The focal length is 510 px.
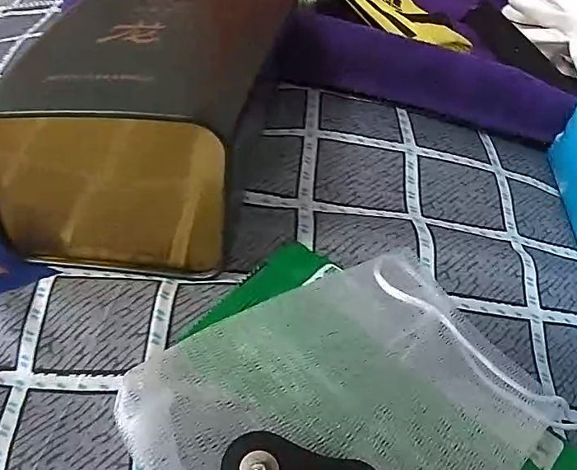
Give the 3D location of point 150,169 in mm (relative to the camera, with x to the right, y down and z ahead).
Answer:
(-36, -18, 127)

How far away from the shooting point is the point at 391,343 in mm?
148

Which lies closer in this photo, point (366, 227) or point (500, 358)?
point (500, 358)

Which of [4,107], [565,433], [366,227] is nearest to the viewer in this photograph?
[4,107]

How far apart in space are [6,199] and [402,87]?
0.565 ft

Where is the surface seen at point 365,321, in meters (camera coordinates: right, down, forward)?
(0.024, 0.026, 0.152)

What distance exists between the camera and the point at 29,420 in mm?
123

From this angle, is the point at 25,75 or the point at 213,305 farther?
the point at 213,305

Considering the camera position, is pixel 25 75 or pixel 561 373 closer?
pixel 25 75

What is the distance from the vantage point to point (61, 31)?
0.468 feet

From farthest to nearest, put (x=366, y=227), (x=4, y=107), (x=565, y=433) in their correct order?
1. (x=366, y=227)
2. (x=565, y=433)
3. (x=4, y=107)

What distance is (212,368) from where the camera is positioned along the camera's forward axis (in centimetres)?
13.4

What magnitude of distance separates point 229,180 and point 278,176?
6.7 cm

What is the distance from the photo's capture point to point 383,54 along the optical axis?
0.219 meters

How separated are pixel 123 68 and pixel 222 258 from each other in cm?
6.6

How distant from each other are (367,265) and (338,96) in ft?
0.340

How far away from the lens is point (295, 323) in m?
0.146

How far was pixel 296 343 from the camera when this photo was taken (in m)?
0.142

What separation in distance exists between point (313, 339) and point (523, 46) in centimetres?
23.4

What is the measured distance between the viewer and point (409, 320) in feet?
0.507

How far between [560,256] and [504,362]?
7.0 cm

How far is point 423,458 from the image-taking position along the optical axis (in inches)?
4.90

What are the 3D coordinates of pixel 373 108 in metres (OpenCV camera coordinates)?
(0.037, -0.061, 0.234)
